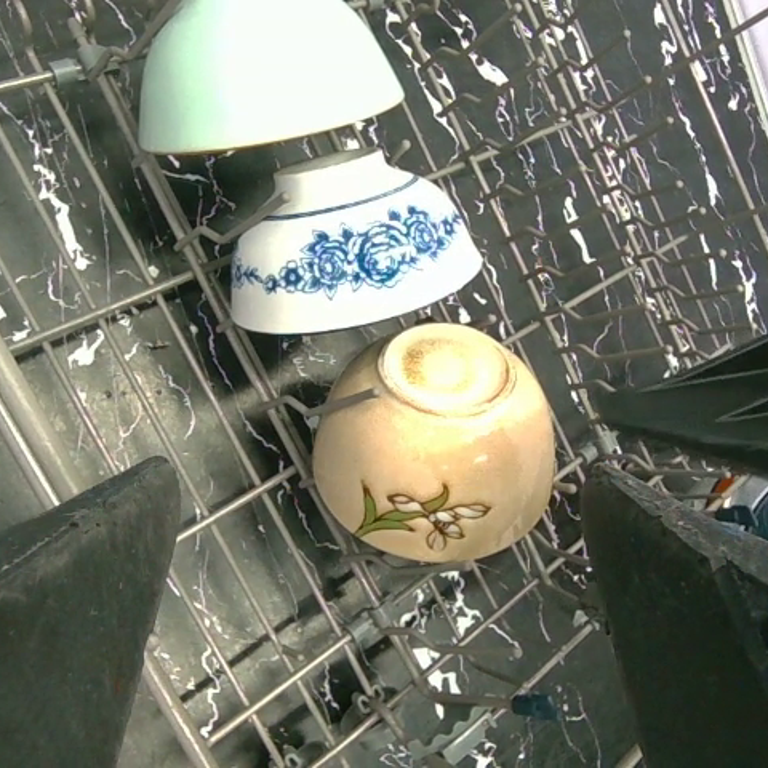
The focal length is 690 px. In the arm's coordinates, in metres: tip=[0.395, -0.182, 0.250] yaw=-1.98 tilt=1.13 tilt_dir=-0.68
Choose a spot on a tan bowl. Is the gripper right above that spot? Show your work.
Tan bowl: pixel (434, 440)
Where the gripper would land: (155, 497)
Offset right in the picture ≈ 0.080 m
Offset up in the picture ≈ 0.022 m
Picture right, in the arm's axes = (cos(yaw), sin(yaw)) = (cos(-1.98), sin(-1.98)) = (-0.398, -0.917)
Picture up, in the arm's axes = (-sin(yaw), cos(yaw)) = (0.917, -0.398)
Move = offset right × picture right + offset up × picture up = 0.080 × (-0.398, -0.917) + 0.022 × (0.917, -0.398) = (-0.012, -0.082) m
Goal = tip + move = (0.395, -0.182) + (-0.012, -0.082) = (0.383, -0.264) m
Length of the move = √((-0.012)² + (-0.082)²) = 0.083 m
Lined up (within 0.02 m)? 0.083 ≥ 0.02, so no
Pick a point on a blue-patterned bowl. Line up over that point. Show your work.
Blue-patterned bowl: pixel (356, 264)
Where the gripper would land: (155, 497)
Offset right in the picture ≈ 0.043 m
Offset up in the picture ≈ 0.087 m
Picture right, in the arm's axes = (cos(yaw), sin(yaw)) = (cos(-1.98), sin(-1.98)) = (-0.398, -0.917)
Picture up, in the arm's axes = (-sin(yaw), cos(yaw)) = (0.917, -0.398)
Move = offset right × picture right + offset up × picture up = 0.043 × (-0.398, -0.917) + 0.087 × (0.917, -0.398) = (0.063, -0.074) m
Goal = tip + move = (0.395, -0.182) + (0.063, -0.074) = (0.458, -0.256) m
Length of the move = √(0.063² + (-0.074)²) = 0.097 m
Lined up before moving (within 0.02 m)? 0.097 ≥ 0.02, so no
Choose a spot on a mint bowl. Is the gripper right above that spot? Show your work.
Mint bowl: pixel (268, 71)
Where the gripper would land: (155, 497)
Offset right in the picture ≈ 0.005 m
Offset up in the picture ≈ 0.159 m
Picture right, in the arm's axes = (cos(yaw), sin(yaw)) = (cos(-1.98), sin(-1.98)) = (-0.398, -0.917)
Picture up, in the arm's axes = (-sin(yaw), cos(yaw)) = (0.917, -0.398)
Move = offset right × picture right + offset up × picture up = 0.005 × (-0.398, -0.917) + 0.159 × (0.917, -0.398) = (0.144, -0.068) m
Goal = tip + move = (0.395, -0.182) + (0.144, -0.068) = (0.539, -0.250) m
Length of the move = √(0.144² + (-0.068)²) = 0.159 m
Lined up (within 0.02 m)? 0.159 ≥ 0.02, so no
